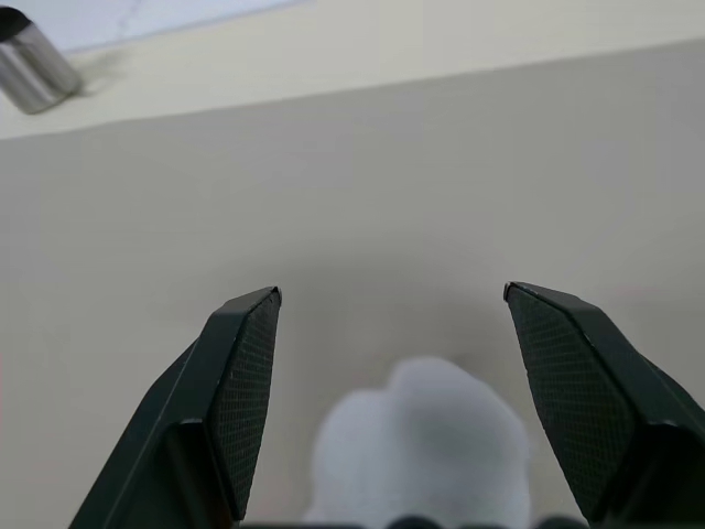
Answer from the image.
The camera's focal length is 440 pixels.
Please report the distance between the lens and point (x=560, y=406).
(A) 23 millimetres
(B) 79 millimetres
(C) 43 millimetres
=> B
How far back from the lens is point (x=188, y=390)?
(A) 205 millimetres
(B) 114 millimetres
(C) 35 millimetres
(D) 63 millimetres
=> D
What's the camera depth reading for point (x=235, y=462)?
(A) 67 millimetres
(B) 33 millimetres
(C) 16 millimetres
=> A
